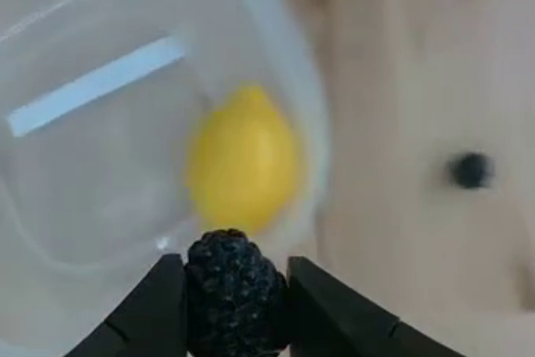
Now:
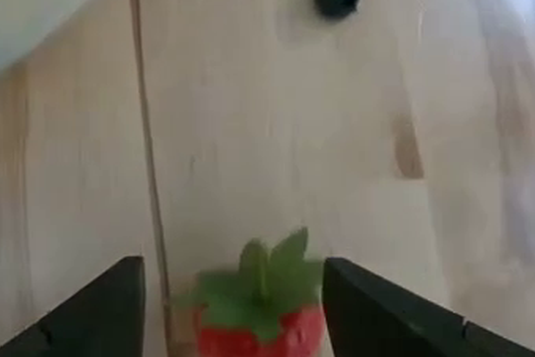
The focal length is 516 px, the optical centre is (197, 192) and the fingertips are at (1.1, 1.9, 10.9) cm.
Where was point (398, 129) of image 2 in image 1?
[520, 271]
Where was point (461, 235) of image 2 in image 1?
out of view
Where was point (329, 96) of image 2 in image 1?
[463, 248]
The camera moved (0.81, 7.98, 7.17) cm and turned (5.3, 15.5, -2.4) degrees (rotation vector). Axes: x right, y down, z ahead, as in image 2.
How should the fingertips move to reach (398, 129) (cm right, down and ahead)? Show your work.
Same point in image 1: (520, 271)
Lens distortion: small
With the camera's turn undone = (520, 271) rotated by (-5.3, -15.5, 2.4) degrees = (350, 318)
Shift in y = 318 - 129 = 189 px
Pixels from centre = 318 - 192 = 126 px
Depth = (focal length * move down - pixels from centre * move ahead) / shift = (516 * 7.98 - 126 * 7.17) / 189 = (4117.68 - 903.42) / 189 = 3214.26 / 189 = 17.0 cm
Right of the camera = (x - centre x) * depth / focal length = (398 - 197) * 17.0 / 516 = 6.6 cm
Down from the camera = (y - centre y) * depth / focal length = (129 - 192) * 17.0 / 516 = -2.1 cm
From the fingertips = (right, down, depth) - fingertips = (6.6, -2.1, 17.0) - (1.1, 1.9, 10.9) = (5.5, -4.0, 6.1) cm
If I closed now, would that point be between the fingertips? no
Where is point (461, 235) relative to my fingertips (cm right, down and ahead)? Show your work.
Same point in image 1: out of view, so can't triangulate
Depth ~ 16.3 cm
Right of the camera = (x - centre x) * depth / focal length = (461 - 197) * 16.3 / 516 = 8.3 cm
Down from the camera = (y - centre y) * depth / focal length = (235 - 192) * 16.3 / 516 = 1.4 cm
From the fingertips = (right, down, depth) - fingertips = (8.3, 1.4, 16.3) - (1.1, 1.9, 10.9) = (7.2, -0.5, 5.4) cm
If I closed now, would that point be between the fingertips? no
